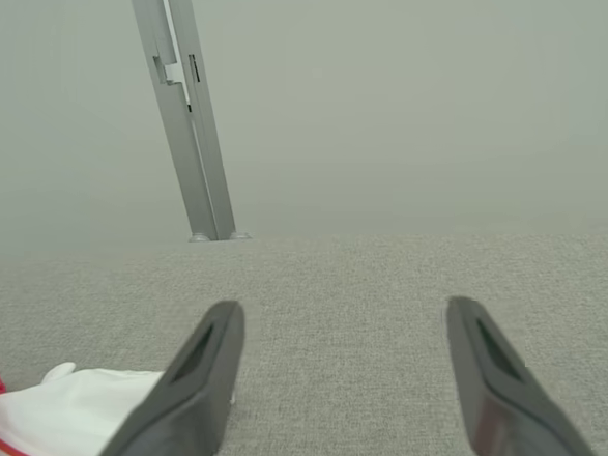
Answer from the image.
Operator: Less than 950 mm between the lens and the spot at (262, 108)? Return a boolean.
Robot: true
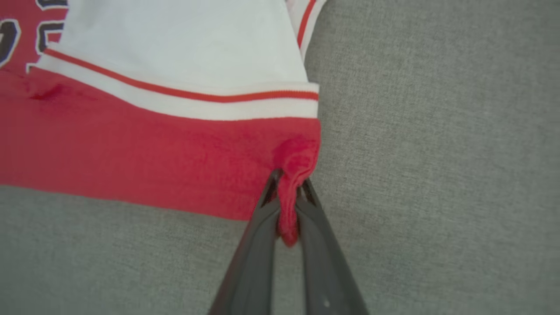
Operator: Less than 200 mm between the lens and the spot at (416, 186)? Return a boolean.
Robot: true
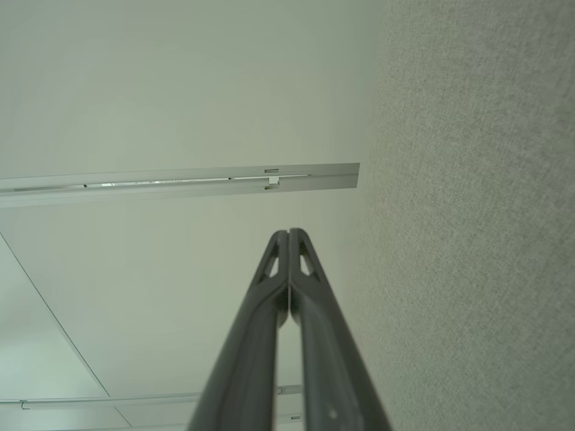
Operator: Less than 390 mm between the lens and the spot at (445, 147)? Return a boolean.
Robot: true
